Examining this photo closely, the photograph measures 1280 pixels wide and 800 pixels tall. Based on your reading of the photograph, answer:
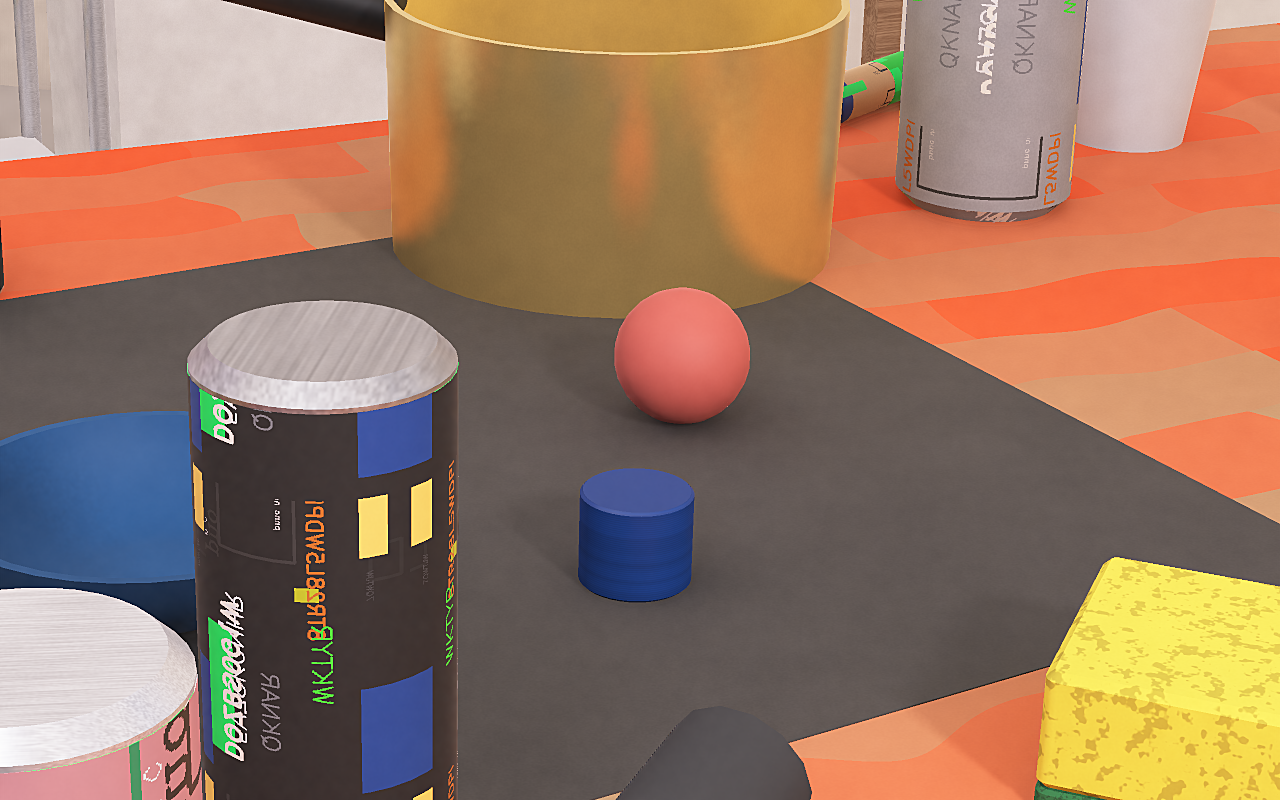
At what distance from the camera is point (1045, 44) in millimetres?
1004

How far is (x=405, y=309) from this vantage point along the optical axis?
36.27 inches

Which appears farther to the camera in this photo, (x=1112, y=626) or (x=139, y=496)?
(x=139, y=496)

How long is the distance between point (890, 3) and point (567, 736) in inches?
97.96

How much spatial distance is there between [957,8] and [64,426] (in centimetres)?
41.5

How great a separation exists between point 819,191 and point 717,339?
0.16 m

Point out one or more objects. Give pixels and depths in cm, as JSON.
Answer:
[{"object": "ball", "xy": [682, 355], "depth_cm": 80.6}]

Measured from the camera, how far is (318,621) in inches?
20.09

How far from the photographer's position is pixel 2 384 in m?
0.85

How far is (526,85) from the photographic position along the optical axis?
2.923 ft

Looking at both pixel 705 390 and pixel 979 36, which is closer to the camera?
pixel 705 390

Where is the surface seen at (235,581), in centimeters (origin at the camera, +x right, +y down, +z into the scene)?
(-7.9, 3.5, 51.2)

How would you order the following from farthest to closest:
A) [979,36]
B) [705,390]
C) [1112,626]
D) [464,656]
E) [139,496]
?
1. [979,36]
2. [705,390]
3. [139,496]
4. [464,656]
5. [1112,626]

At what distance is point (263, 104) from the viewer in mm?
2239

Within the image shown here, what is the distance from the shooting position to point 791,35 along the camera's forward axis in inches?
39.82

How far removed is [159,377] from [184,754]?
0.48 m

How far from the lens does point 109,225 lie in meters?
1.00

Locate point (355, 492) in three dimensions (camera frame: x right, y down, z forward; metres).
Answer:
(-0.054, 0.018, 0.502)
